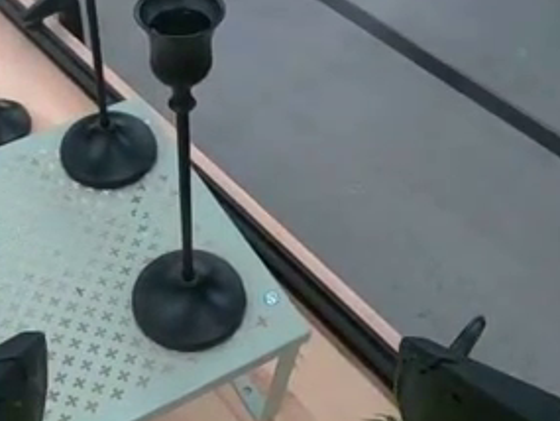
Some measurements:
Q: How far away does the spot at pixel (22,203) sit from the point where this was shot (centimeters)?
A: 40.4 cm
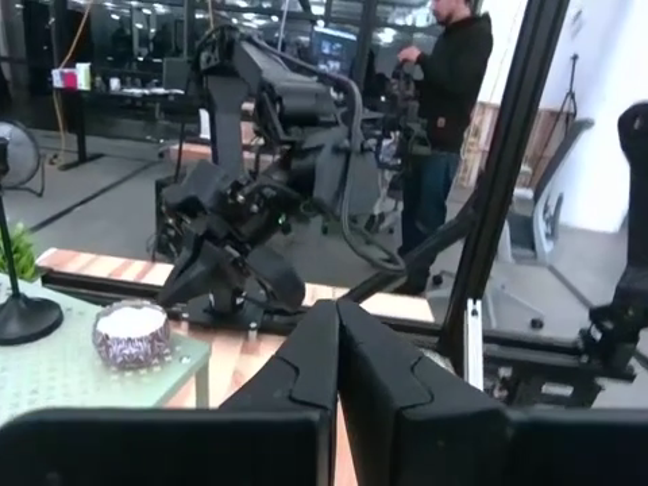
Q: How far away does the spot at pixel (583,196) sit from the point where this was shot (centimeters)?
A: 408.4 cm
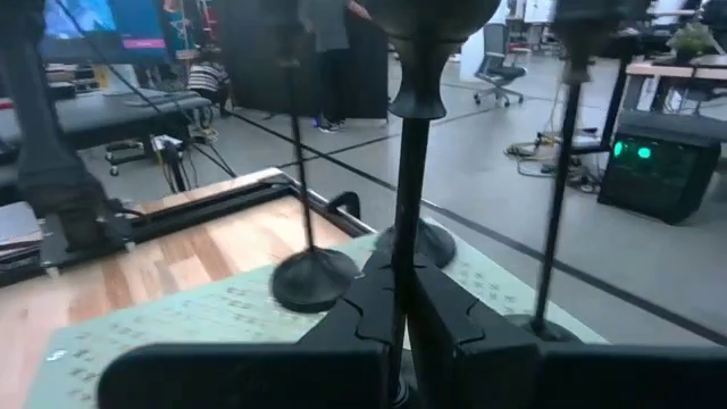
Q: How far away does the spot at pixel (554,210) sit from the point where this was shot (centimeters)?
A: 16.7 cm
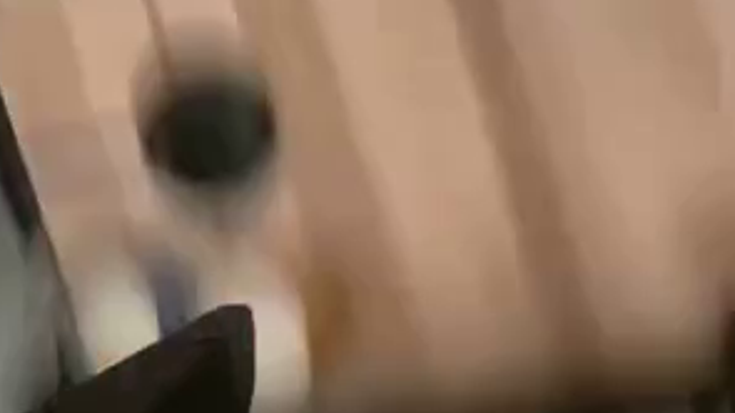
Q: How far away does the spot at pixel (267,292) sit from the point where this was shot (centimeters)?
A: 36.1 cm
